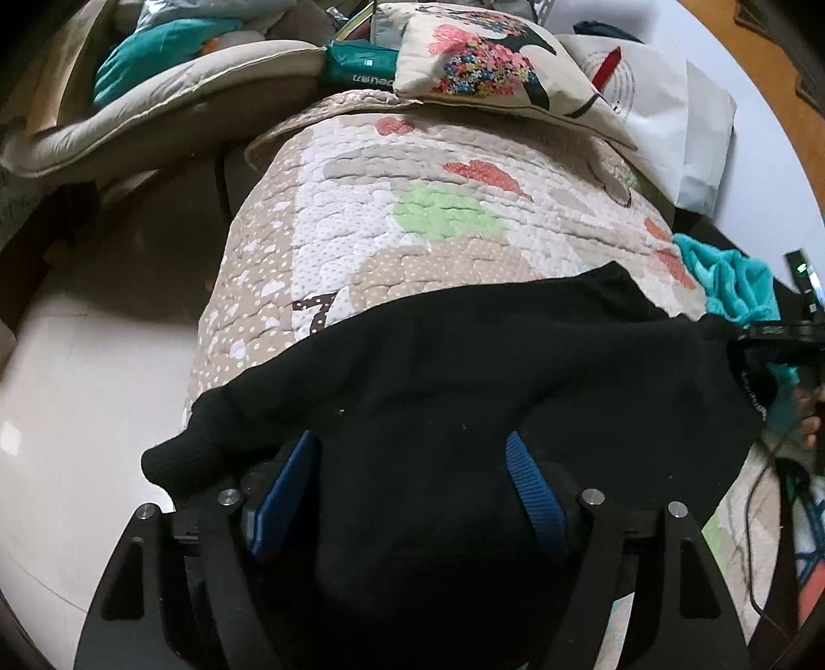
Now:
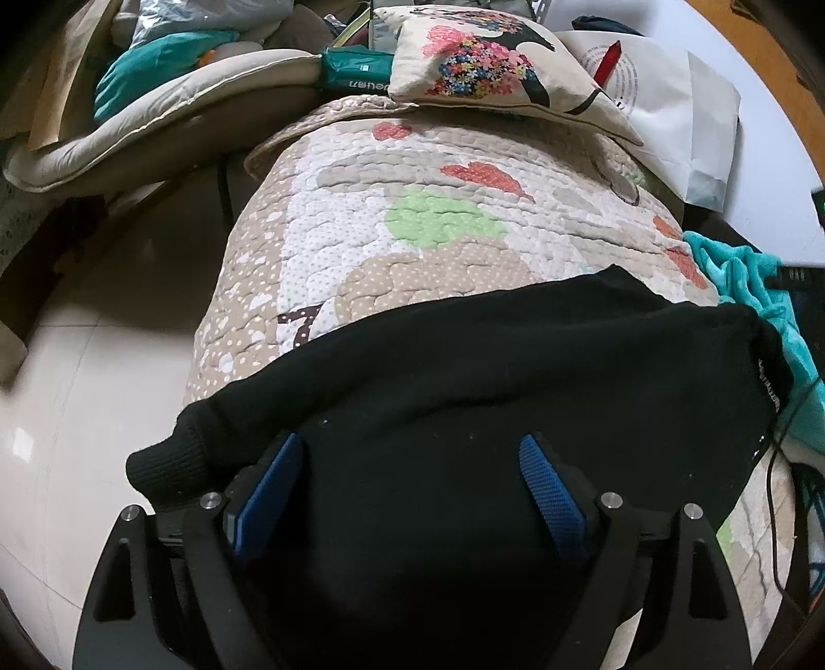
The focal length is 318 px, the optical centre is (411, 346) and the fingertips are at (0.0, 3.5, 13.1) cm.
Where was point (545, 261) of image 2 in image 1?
[544, 258]
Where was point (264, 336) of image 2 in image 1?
[279, 323]
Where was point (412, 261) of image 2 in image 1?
[422, 253]
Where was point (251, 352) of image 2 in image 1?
[265, 338]
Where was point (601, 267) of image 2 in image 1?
[595, 265]
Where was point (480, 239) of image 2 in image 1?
[484, 235]
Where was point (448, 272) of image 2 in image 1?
[456, 265]
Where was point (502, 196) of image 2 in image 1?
[502, 194]
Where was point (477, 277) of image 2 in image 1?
[482, 271]
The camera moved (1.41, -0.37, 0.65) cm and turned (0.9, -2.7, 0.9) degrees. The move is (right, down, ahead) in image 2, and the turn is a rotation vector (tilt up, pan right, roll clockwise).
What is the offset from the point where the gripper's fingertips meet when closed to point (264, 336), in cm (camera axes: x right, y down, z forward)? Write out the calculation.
In image 1: (279, 323)
Lens distortion: too large to triangulate
Depth: about 14.9 cm
Right of the camera: about -7.4 cm
Down from the camera: about -0.5 cm
Offset = (right, down, depth) - fingertips = (-7.4, -0.5, 14.9) - (0.0, 3.5, 13.1) = (-7.4, -4.0, 1.8) cm
If I closed now, would that point be between the fingertips? no
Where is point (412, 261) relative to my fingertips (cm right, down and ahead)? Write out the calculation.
In image 1: (422, 253)
Lens distortion: small
With the camera's turn undone = (422, 253) rotated by (-0.9, 2.7, -0.9) degrees = (436, 258)
Parallax in x = 436 - 412 = 24 px
Pixels from centre = 436 - 411 = 25 px
Depth = (focal length * move right - pixels from centre * move ahead) / parallax = (318 * 1.41 - 25 * 0.65) / 24 = (448.38 - 16.25) / 24 = 432.13 / 24 = 18.0 cm
Right of the camera = (x - centre x) * depth / focal length = (412 - 411) * 18.0 / 318 = 0.1 cm
Down from the camera = (y - centre y) * depth / focal length = (261 - 346) * 18.0 / 318 = -4.8 cm
Offset = (right, down, depth) - fingertips = (0.1, -4.8, 18.0) - (0.0, 3.5, 13.1) = (0.1, -8.3, 4.9) cm
If I closed now, would that point be between the fingertips? no
